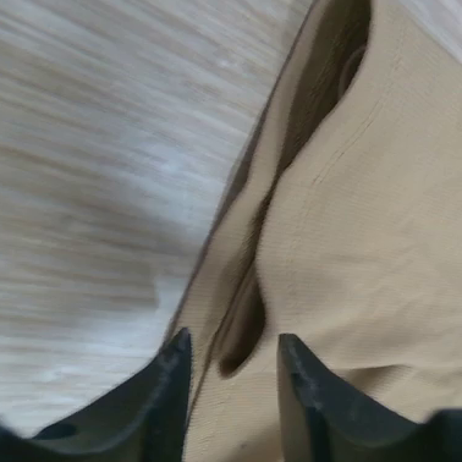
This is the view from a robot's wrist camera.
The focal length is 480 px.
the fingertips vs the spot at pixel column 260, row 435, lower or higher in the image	Higher.
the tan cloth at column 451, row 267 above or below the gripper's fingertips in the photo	Above.
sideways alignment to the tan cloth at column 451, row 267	Right: 4.0 in.
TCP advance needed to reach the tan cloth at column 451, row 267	2.7 in.
